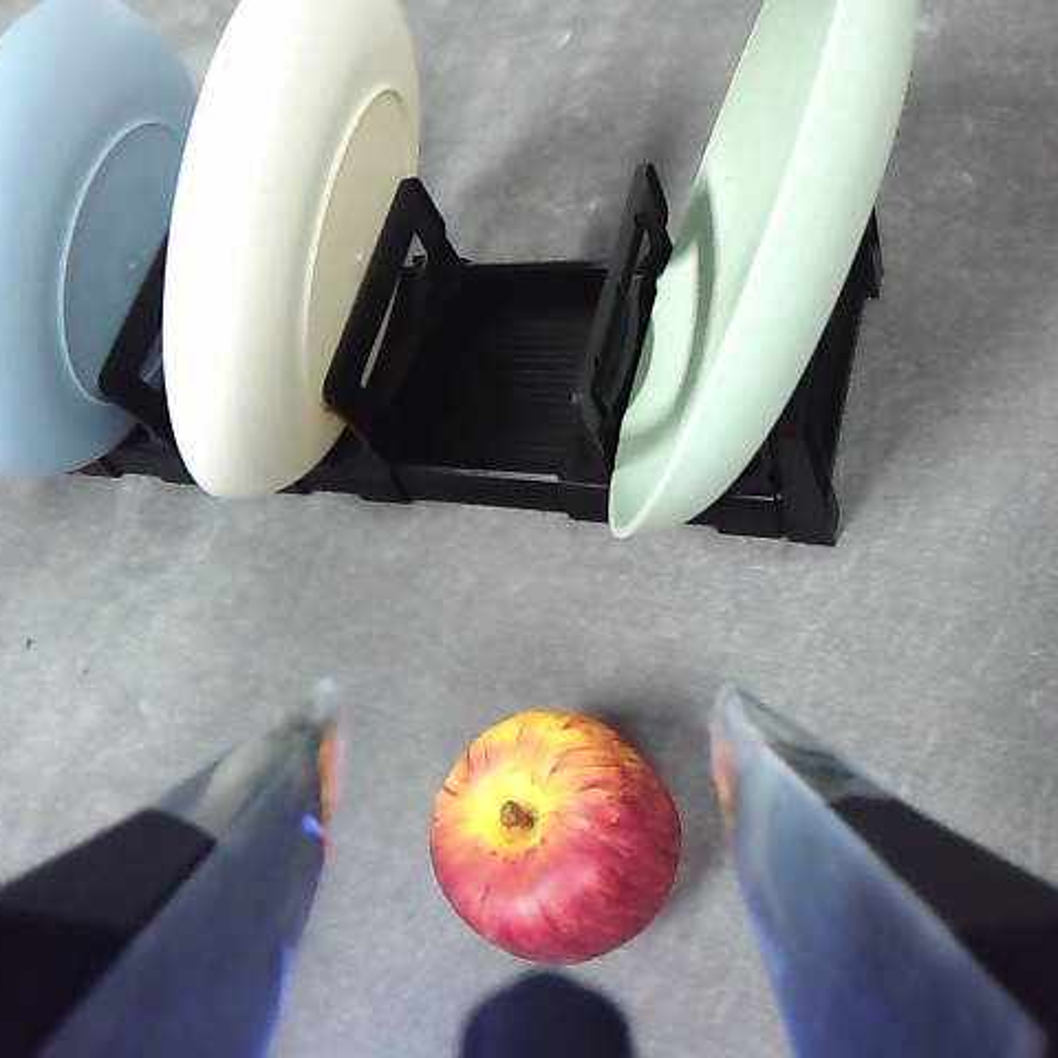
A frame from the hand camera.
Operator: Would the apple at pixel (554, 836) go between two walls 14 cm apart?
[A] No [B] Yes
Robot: B
